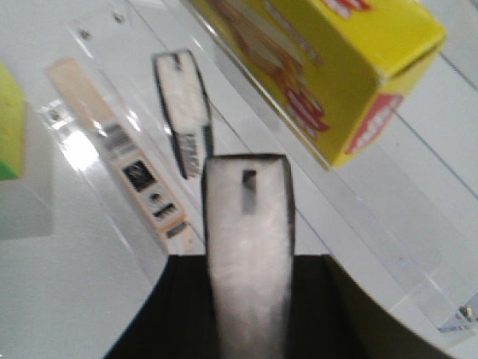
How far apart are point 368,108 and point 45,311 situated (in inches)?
11.71

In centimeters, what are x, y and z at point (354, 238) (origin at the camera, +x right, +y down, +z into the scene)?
(10.6, 5.4, 38.5)

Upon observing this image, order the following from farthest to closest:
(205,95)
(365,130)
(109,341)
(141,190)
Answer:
(109,341)
(141,190)
(205,95)
(365,130)

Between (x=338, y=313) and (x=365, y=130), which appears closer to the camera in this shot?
(x=338, y=313)

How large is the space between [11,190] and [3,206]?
0.049 feet

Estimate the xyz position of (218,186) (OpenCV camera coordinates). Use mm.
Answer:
(-5, 2, 100)

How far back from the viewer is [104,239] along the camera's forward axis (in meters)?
0.367

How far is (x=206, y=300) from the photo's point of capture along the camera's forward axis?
0.095 meters

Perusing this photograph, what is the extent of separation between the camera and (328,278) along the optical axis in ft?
0.341

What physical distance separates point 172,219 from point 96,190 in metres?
0.126

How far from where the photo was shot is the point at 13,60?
0.426 m

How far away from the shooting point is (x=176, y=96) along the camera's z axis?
25.1 cm

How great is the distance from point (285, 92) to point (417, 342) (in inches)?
6.69

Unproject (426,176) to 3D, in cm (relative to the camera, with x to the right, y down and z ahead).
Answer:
(18.4, -0.3, 41.5)

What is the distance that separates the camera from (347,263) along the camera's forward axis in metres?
0.376

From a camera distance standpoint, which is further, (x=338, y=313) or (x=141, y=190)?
(x=141, y=190)

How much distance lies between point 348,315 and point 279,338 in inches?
0.70

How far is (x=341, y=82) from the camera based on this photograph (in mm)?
184

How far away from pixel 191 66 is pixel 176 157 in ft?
0.194

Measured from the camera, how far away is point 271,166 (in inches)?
3.96

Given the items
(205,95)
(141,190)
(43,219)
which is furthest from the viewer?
(43,219)

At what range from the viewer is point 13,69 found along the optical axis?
42.1cm
